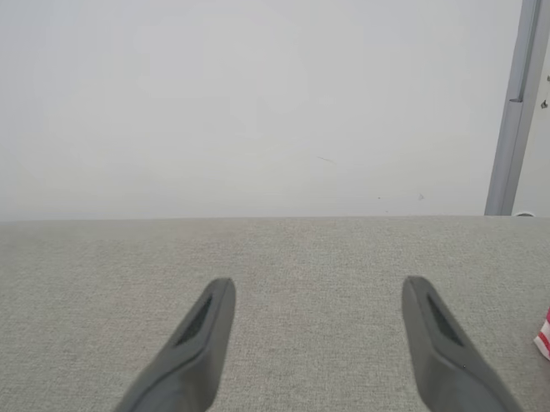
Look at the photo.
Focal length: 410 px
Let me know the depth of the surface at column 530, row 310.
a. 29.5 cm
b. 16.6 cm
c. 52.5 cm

a. 29.5 cm

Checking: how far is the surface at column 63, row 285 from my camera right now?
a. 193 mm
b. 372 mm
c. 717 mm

b. 372 mm

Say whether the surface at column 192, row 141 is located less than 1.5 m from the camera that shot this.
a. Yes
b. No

a. Yes

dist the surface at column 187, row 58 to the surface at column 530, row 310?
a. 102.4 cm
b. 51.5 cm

b. 51.5 cm

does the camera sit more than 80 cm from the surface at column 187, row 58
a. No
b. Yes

a. No

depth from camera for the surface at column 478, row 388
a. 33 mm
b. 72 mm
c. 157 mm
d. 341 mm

b. 72 mm

